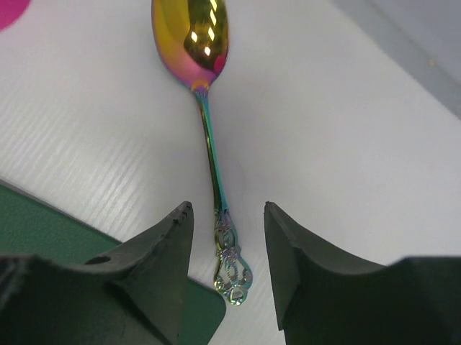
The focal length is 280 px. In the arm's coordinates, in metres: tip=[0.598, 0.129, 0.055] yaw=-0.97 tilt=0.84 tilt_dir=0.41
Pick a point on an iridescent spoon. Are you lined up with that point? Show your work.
Iridescent spoon: pixel (189, 28)
Where the gripper would land if it went straight down: (220, 199)
Gap right in the picture: about -0.020 m
Gap up in the picture: about 0.093 m
Picture right, in the arm's axes = (cos(yaw), sin(yaw)) = (cos(-0.97), sin(-0.97)) = (0.565, -0.825)
Picture up, in the arm's axes = (-sin(yaw), cos(yaw)) = (0.825, 0.565)
Move = gap right * picture right + gap up * picture up = -0.020 * (0.565, -0.825) + 0.093 * (0.825, 0.565) = (0.065, 0.069) m
New position = tip + move = (0.598, 0.129) + (0.065, 0.069) = (0.663, 0.198) m
Distance to move = sqrt(0.065^2 + 0.069^2) = 0.095 m
Lined up (within 0.02 m)? 0.095 >= 0.02, so no
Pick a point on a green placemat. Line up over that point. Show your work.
Green placemat: pixel (32, 228)
Where the gripper would land if it went straight down: (220, 199)
Gap right in the picture: about -0.108 m
Gap up in the picture: about -0.014 m
Picture right, in the arm's axes = (cos(yaw), sin(yaw)) = (cos(-0.97), sin(-0.97)) = (0.565, -0.825)
Picture up, in the arm's axes = (-sin(yaw), cos(yaw)) = (0.825, 0.565)
Move = gap right * picture right + gap up * picture up = -0.108 * (0.565, -0.825) + (-0.014) * (0.825, 0.565) = (-0.073, 0.081) m
New position = tip + move = (0.598, 0.129) + (-0.073, 0.081) = (0.525, 0.210) m
Distance to move = sqrt((-0.073)^2 + 0.081^2) = 0.109 m
Lined up already (within 0.02 m)? 0.109 >= 0.02, so no
